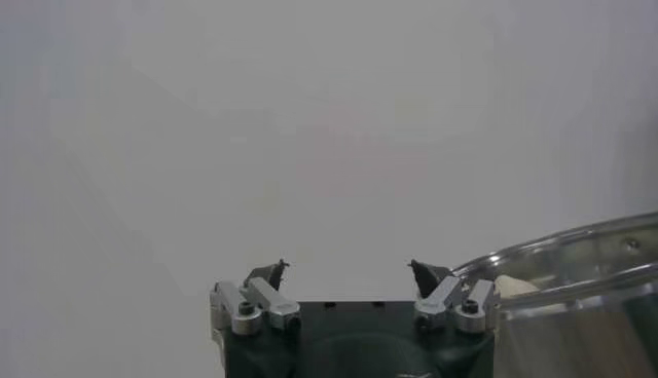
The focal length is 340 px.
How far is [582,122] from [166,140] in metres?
0.956

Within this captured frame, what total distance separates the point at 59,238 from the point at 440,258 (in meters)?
0.678

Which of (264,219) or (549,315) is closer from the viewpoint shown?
(549,315)

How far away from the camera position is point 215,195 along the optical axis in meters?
0.604

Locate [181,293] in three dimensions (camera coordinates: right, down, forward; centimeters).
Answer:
(-24.8, 16.5, 56.7)

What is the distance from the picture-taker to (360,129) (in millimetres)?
688

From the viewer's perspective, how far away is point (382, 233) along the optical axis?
2.176ft

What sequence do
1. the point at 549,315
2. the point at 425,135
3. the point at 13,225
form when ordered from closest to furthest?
the point at 549,315 → the point at 13,225 → the point at 425,135

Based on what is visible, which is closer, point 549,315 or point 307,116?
point 549,315

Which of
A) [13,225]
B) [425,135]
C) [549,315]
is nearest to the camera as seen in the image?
[549,315]

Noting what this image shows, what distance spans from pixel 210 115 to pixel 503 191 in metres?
0.631

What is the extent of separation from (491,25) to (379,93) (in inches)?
14.50

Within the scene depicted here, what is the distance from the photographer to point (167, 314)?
1.826 feet

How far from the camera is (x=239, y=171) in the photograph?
2.030ft

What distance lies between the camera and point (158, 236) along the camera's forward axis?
57.4cm

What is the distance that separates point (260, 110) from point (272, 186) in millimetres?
149

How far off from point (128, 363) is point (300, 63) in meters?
0.612

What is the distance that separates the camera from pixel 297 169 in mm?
644

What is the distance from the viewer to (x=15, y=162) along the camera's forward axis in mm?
548

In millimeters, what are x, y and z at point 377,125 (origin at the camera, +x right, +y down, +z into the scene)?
(100, -141, 699)

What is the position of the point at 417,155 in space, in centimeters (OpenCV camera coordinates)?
(18.6, -8.1, 70.9)

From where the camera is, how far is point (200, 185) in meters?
0.601

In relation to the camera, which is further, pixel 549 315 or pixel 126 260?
pixel 126 260
